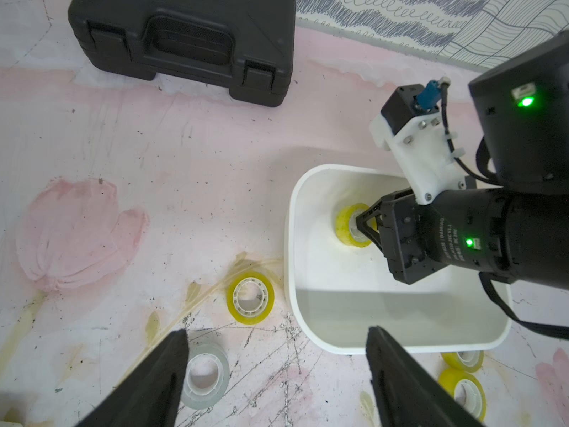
Operator: Camera-to-pixel column 96, row 121 range?
Robot: Depth: 263 millimeters.
Operator: Is pixel column 165, row 237 more than 430 millimeters from where the picture was taken? Return a boolean.
Robot: False
Operator: Would pixel column 351, row 326 be farther from the viewpoint than pixel column 512, row 47? Return a boolean.
Robot: False
Operator: Report the point-to-point distance between pixel column 117, row 18 and pixel column 512, row 47.
Robot: Around 649 millimeters.
Operator: Let me check the distance from pixel column 262, row 311 to pixel column 96, row 121.
Robot: My estimate is 269 millimeters.
Operator: Along the viewing direction, how far away is pixel column 190, row 15?
Robot: Around 255 millimeters.
